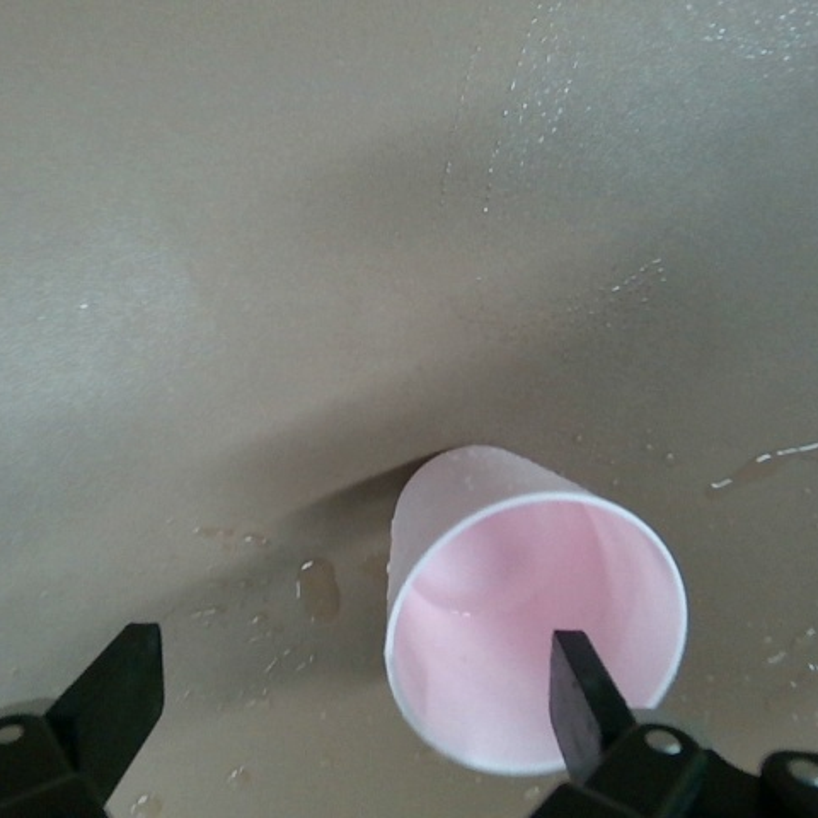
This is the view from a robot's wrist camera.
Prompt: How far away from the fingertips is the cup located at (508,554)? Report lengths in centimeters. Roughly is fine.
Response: 9

